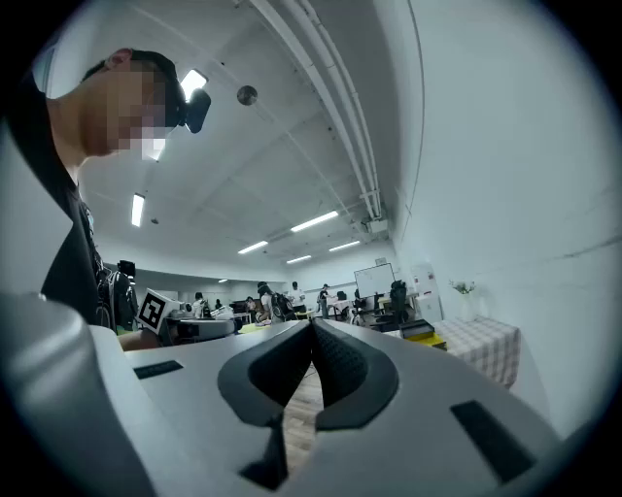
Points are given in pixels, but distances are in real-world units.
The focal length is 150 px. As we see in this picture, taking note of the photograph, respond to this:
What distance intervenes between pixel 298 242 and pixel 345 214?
7.865 feet

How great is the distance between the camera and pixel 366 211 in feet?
14.358

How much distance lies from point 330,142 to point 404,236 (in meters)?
2.569

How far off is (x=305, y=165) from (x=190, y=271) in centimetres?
465.2

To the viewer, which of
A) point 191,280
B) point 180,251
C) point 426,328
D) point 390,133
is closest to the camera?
point 426,328

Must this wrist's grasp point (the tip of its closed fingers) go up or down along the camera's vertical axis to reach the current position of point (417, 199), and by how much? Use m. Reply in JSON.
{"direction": "up", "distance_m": 0.668}

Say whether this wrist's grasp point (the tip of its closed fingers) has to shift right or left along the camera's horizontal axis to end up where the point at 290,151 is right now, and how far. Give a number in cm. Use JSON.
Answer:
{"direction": "left", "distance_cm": 40.2}

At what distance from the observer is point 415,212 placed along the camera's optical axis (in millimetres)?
1832

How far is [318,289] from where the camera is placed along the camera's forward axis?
19.459 feet

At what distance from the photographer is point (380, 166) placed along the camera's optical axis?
106.70 inches

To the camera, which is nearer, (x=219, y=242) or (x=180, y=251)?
(x=180, y=251)

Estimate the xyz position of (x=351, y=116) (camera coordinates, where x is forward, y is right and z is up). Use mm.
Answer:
(1179, 409, 1341)

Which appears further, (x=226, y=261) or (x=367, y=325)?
(x=226, y=261)

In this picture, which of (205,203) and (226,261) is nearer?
(205,203)

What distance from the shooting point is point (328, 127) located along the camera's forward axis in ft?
7.065

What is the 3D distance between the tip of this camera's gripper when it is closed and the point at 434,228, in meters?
1.837

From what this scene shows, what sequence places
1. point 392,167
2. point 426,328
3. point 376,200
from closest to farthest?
point 426,328 → point 392,167 → point 376,200

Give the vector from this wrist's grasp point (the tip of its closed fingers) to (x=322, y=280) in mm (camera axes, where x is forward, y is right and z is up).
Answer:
(5817, 453, -1277)

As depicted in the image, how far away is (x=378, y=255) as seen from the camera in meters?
5.566

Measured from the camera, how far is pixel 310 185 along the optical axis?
345.7 centimetres

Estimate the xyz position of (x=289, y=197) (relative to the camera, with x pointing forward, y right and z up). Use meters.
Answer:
(3.754, -0.588, 1.335)

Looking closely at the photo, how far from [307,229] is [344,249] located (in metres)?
1.836

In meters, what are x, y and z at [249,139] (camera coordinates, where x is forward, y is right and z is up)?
(2.129, -1.093, 1.916)

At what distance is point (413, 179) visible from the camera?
1458mm

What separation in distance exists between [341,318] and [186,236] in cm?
651.2

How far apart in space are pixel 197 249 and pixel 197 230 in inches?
27.18

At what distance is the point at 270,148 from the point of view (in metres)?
2.379
